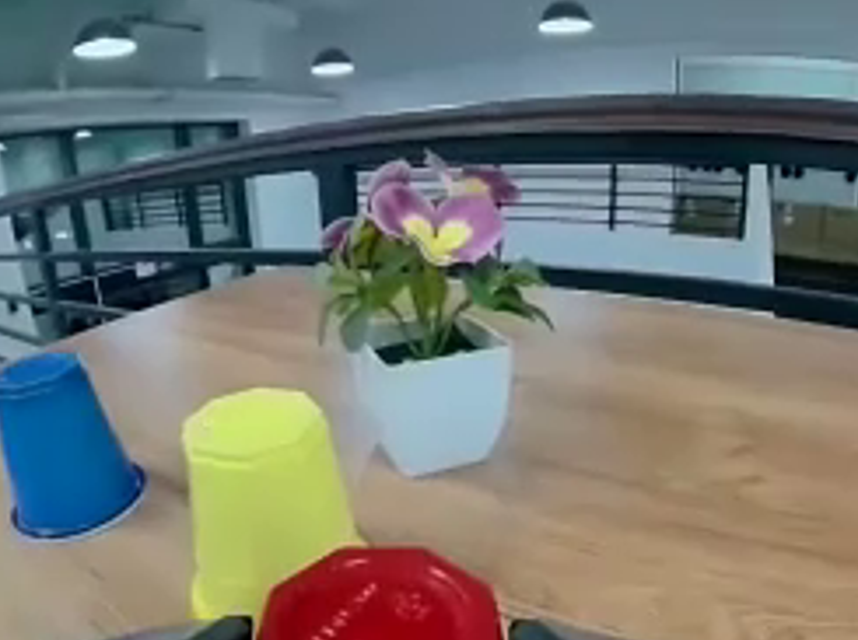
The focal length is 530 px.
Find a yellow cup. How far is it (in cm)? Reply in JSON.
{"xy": [267, 498], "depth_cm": 16.0}
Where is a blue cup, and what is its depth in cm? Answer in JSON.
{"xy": [75, 477], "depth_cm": 22.9}
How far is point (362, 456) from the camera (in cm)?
28.9
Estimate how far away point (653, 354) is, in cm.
39.5
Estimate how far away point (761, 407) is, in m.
0.307
